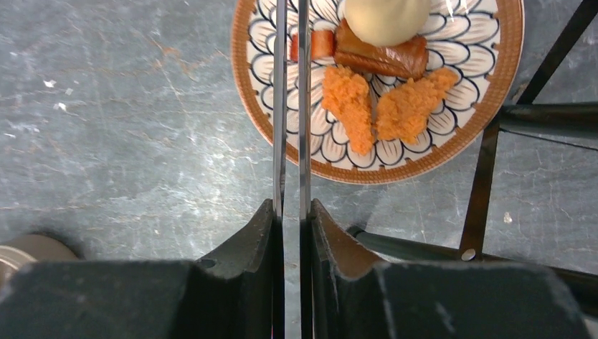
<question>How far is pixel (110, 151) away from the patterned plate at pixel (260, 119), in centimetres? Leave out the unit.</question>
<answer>17.4</answer>
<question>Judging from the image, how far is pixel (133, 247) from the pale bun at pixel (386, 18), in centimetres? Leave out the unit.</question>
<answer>32.2</answer>
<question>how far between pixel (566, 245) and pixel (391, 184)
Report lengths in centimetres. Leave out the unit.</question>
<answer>15.5</answer>
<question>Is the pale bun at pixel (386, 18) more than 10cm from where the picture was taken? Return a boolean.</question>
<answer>true</answer>
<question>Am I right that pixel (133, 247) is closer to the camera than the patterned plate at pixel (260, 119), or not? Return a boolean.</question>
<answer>false</answer>
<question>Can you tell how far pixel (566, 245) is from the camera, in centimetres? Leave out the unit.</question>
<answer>26.4</answer>
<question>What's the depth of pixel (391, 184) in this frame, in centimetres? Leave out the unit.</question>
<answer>27.6</answer>
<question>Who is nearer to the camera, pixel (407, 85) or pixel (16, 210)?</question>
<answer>pixel (407, 85)</answer>
